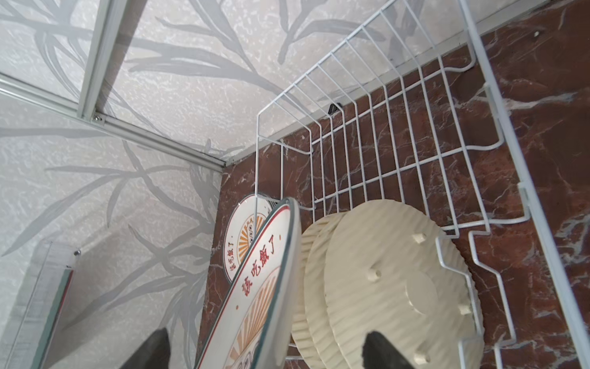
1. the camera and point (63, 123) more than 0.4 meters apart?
yes
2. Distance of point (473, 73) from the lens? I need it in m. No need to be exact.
roughly 0.37 meters
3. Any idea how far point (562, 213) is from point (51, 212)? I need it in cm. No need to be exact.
roughly 87 centimeters
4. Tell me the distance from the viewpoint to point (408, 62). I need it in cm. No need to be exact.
roughly 46 centimeters
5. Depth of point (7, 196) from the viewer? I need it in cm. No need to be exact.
roughly 52 centimeters
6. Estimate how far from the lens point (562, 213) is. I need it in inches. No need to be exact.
roughly 11 inches
